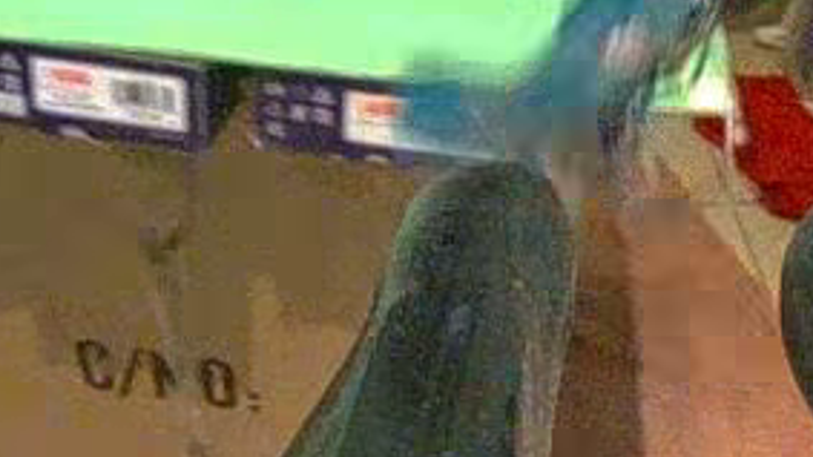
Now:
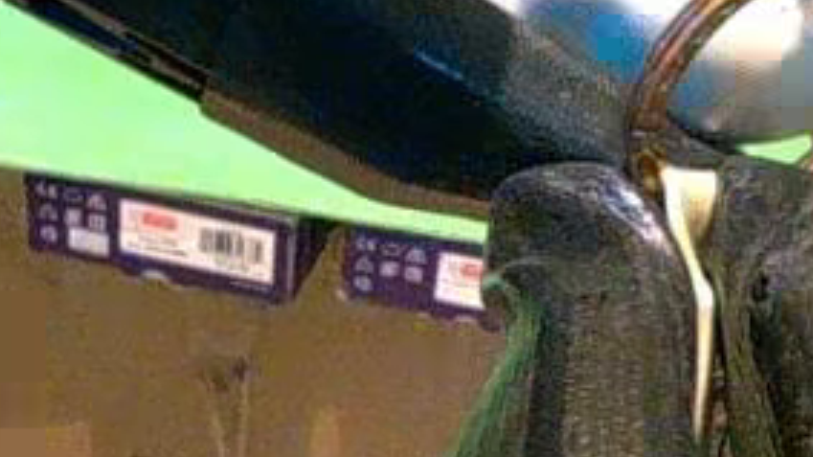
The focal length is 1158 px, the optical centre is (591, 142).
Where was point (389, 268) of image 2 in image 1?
[299, 112]
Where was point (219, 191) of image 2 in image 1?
[125, 42]
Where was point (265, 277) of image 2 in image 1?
[178, 125]
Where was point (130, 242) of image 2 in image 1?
[46, 100]
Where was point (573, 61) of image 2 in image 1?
moved
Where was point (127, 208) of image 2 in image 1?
[39, 65]
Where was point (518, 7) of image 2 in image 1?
moved
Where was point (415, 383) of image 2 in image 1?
[343, 238]
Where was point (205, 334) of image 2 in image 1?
[135, 205]
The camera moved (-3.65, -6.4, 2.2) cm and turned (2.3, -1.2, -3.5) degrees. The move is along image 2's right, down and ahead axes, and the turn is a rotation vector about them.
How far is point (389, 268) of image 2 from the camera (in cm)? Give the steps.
Match in image 1: (299, 112)
Lens distortion: small
Without the rotation = (299, 112) rotated by (-2.3, 1.2, 3.5) degrees = (326, 142)
Parallax in y = 142 - 268 = -126 px
Pixels from centre = 142 - 142 = 0 px
Depth = (focal length * move down - pixels from centre * move ahead) / parallax = (1158 * (-6.4) - 0 * 2.2) / (-126) = (-7411.2 - 0) / (-126) = -7411.2 / (-126) = 58.8 cm
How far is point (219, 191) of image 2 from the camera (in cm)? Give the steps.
Match in image 1: (125, 42)
Lens distortion: small
Without the rotation = (125, 42) rotated by (-2.3, 1.2, 3.5) degrees = (160, 62)
Parallax in y = 62 - 191 = -129 px
Pixels from centre = 62 - 142 = -80 px
Depth = (focal length * move down - pixels from centre * move ahead) / parallax = (1158 * (-6.4) - (-80) * 2.2) / (-129) = (-7411.2 - (-176)) / (-129) = -7235.2 / (-129) = 56.1 cm
